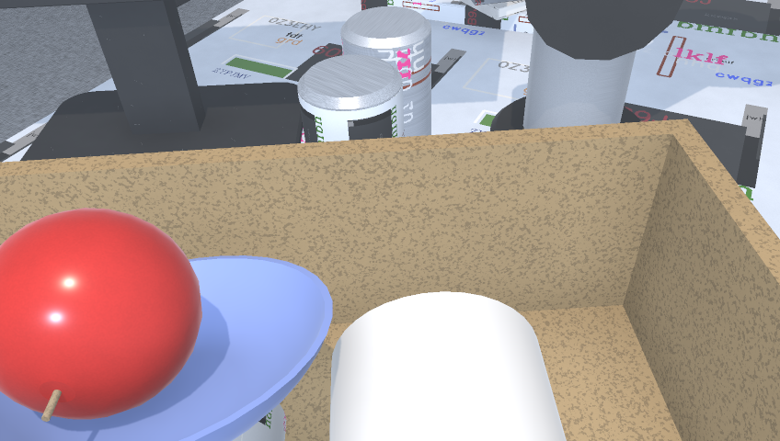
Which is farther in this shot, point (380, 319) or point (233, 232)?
point (233, 232)

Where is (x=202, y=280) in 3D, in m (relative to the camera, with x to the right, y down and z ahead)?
(-0.087, 0.028, 0.297)

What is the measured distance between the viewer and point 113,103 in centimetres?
56.1

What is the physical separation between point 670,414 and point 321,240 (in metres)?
0.193

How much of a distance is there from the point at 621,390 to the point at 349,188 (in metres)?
0.173

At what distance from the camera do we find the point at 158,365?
21.8 cm

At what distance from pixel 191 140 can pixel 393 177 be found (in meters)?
0.269

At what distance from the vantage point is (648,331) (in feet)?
1.092

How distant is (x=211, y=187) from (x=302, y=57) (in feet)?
1.209

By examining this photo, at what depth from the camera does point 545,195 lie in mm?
312

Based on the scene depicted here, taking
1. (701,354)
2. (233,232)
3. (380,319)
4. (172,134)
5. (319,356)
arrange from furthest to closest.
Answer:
(172,134) > (319,356) > (233,232) > (701,354) > (380,319)

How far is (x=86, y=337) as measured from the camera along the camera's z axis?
0.200 meters

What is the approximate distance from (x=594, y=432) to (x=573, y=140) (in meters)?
0.141

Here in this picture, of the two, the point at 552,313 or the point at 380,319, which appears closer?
the point at 380,319

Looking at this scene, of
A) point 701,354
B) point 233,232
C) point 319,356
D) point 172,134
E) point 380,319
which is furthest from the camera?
point 172,134

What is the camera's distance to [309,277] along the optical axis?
266 mm

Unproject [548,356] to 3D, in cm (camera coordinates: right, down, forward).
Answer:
(8.5, 7.3, 34.3)

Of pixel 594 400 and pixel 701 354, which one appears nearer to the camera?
pixel 701 354

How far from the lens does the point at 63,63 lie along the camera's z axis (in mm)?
2695

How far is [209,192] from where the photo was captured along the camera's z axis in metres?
0.300

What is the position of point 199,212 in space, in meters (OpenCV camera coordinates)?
(-0.092, -0.004, 0.308)

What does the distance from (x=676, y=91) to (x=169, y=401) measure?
49.3cm

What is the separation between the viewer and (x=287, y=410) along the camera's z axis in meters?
0.324
